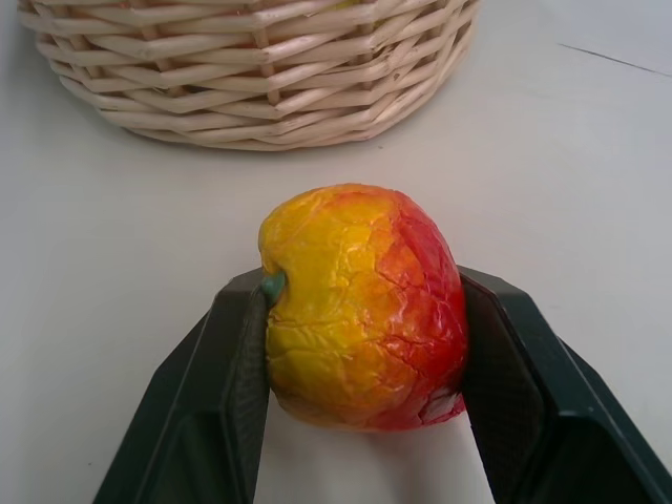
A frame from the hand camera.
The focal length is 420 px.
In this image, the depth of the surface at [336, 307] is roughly 71mm.
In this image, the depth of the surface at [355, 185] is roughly 90mm.
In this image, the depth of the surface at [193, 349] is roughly 64mm.
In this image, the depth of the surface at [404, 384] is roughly 70mm.
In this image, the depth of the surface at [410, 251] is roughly 76mm.
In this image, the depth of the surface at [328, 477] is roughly 91mm.
